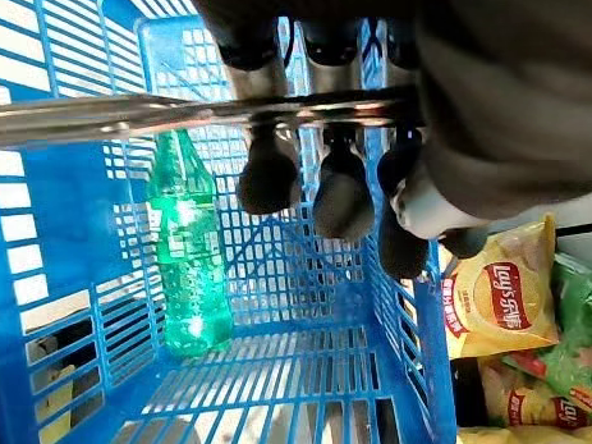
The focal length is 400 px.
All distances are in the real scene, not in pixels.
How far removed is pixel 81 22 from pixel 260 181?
0.298m

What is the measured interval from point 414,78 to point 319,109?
0.091ft

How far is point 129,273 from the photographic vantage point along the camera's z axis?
1.144 feet

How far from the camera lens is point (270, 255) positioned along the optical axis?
0.438m

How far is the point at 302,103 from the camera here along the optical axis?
0.375 ft

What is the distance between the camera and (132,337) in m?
0.335

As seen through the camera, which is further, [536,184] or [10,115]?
[10,115]

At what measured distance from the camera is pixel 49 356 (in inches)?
10.53

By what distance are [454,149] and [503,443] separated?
20.39 inches

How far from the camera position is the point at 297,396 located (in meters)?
0.292

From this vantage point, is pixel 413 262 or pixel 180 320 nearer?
pixel 413 262

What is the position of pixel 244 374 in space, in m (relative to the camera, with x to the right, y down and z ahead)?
(-0.041, 0.124, 0.327)

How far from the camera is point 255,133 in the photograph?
123 mm

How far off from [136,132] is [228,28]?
47mm

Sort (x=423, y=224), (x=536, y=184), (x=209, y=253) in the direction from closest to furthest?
1. (x=536, y=184)
2. (x=423, y=224)
3. (x=209, y=253)

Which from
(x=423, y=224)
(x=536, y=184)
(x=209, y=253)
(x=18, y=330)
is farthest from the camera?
(x=209, y=253)

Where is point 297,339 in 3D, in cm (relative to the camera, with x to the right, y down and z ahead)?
(0.2, 10.7, 36.1)

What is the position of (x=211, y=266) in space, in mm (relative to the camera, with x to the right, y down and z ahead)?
(-71, 39, 354)

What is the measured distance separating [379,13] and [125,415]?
0.320m

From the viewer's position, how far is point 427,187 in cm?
8.9

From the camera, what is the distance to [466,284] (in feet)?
1.481

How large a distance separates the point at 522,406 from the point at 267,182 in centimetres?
50.4
